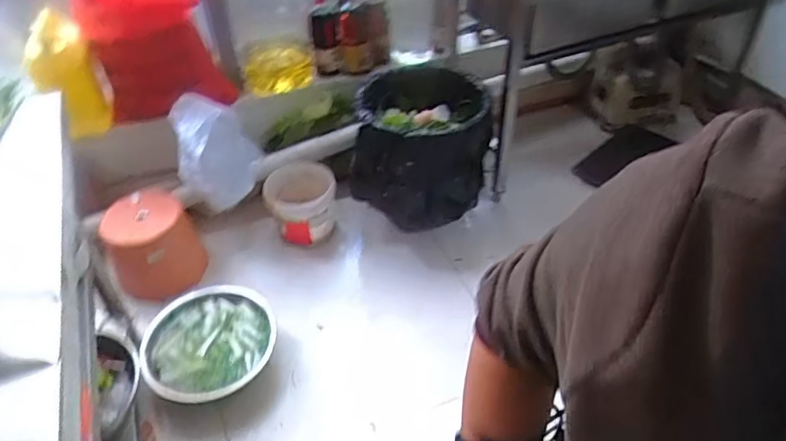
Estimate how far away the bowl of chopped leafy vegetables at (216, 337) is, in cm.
160.6
